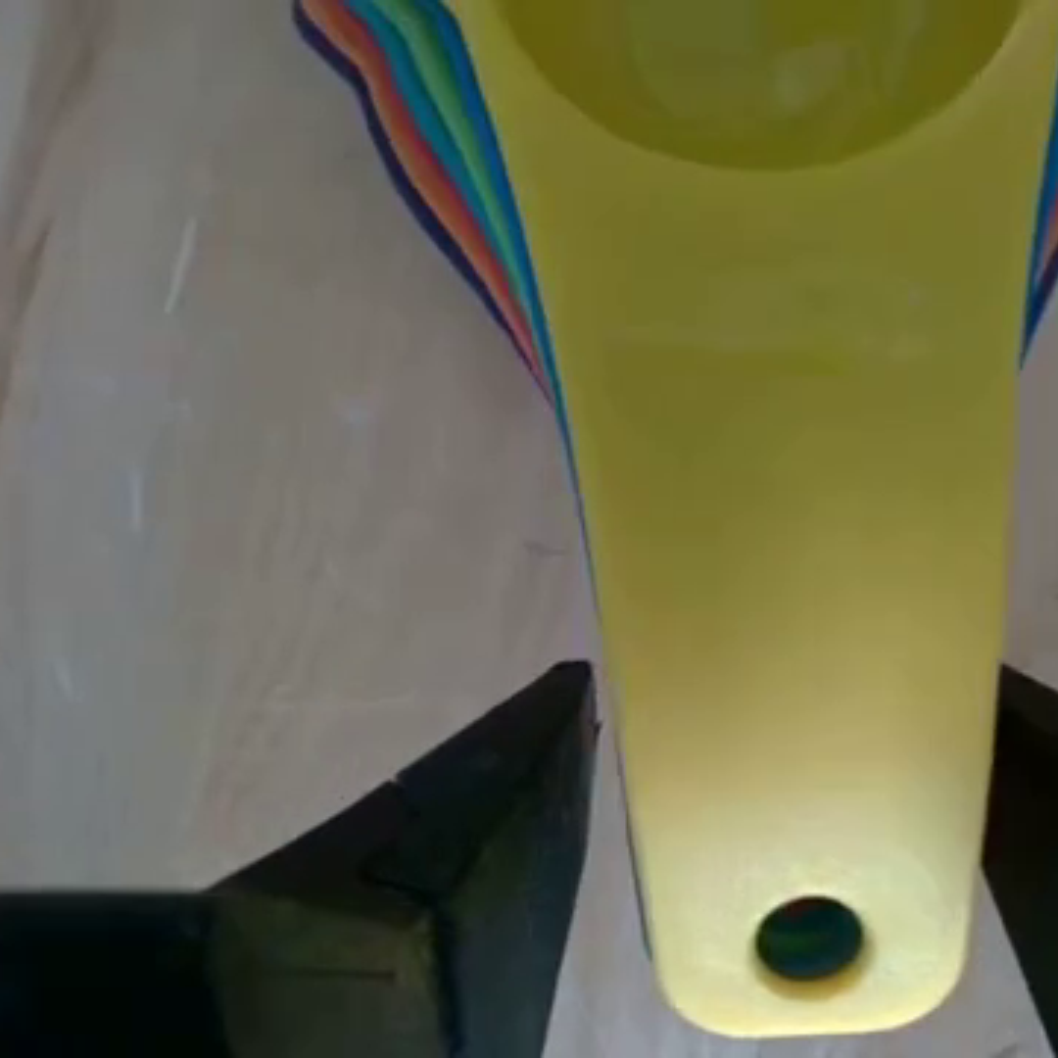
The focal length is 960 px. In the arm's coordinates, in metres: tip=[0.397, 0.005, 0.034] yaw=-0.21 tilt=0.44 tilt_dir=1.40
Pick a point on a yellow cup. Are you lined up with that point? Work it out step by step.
Yellow cup: pixel (759, 60)
Going straight down, the gripper lands at: (768, 697)
Error right in the image ≈ -0.005 m
Error up in the image ≈ 0.042 m
Image right, in the arm's axes = (cos(yaw), sin(yaw)) = (cos(-0.21), sin(-0.21)) = (0.978, -0.208)
Image up, in the arm's axes = (-sin(yaw), cos(yaw)) = (0.208, 0.978)
Move = error right × image right + error up × image up = -0.005 × (0.978, -0.208) + 0.042 × (0.208, 0.978) = (0.004, 0.042) m
New position = tip + move = (0.397, 0.005) + (0.004, 0.042) = (0.401, 0.047) m
Length of the move = √(0.004² + 0.042²) = 0.042 m
Lined up (within 0.02 m)? 0.042 ≥ 0.02, so no
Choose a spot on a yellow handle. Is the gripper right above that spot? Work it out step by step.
Yellow handle: pixel (794, 589)
Going straight down, the gripper lands at: (768, 697)
Error right in the image ≈ -0.001 m
Error up in the image ≈ 0.011 m
Image right, in the arm's axes = (cos(yaw), sin(yaw)) = (cos(-0.21), sin(-0.21)) = (0.978, -0.208)
Image up, in the arm's axes = (-sin(yaw), cos(yaw)) = (0.208, 0.978)
Move = error right × image right + error up × image up = -0.001 × (0.978, -0.208) + 0.011 × (0.208, 0.978) = (0.001, 0.011) m
New position = tip + move = (0.397, 0.005) + (0.001, 0.011) = (0.398, 0.016) m
Length of the move = √(0.001² + 0.011²) = 0.011 m
Lined up (within 0.02 m)? 0.011 < 0.02, so yes
